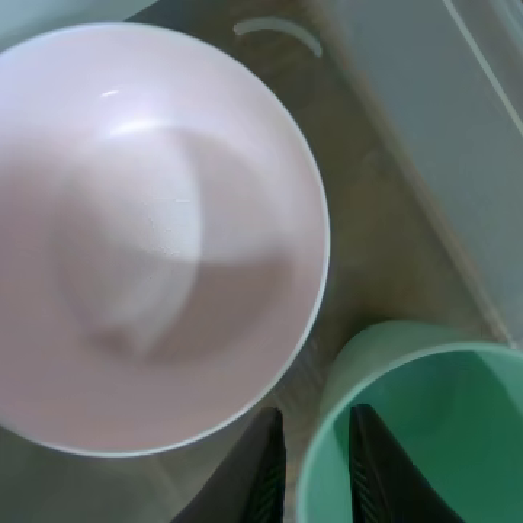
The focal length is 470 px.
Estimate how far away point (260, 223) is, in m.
0.17
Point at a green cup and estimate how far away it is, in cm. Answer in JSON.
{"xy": [451, 404], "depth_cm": 18.7}
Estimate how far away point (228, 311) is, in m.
0.17
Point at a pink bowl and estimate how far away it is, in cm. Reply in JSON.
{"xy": [114, 218], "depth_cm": 18.5}
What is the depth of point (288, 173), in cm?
14.7
